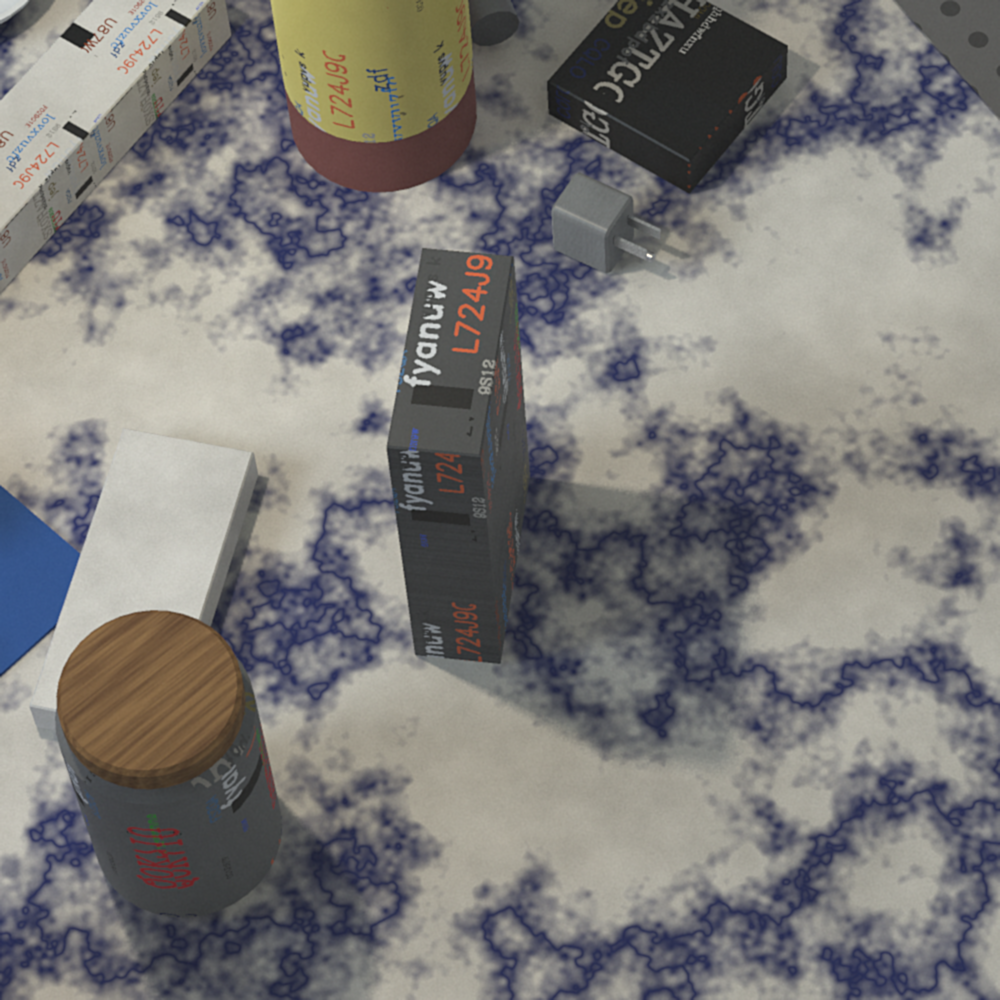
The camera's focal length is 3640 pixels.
Need the farther of the box at (668, 84) and the jar at (168, 763) from the camera.
the box
Need the farther of the point at (579, 83) and the point at (434, 481) from the camera.
the point at (579, 83)
Which one's nearer, the point at (626, 217) or the point at (457, 379)?
the point at (457, 379)
What's the range from the camera to the plug at (597, 224)? Measure in metres.
1.64 m
Need depth of the point at (302, 935) from the camera. Measure in metres.
1.51 m
The point at (304, 937) — depth? Measure in metres.
1.51 m
Camera distance of the point at (281, 4)? Measure in metres.
1.60 m
Any idea how far the plug at (597, 224) is from the box at (668, 84)? Measure in metres.
0.09 m
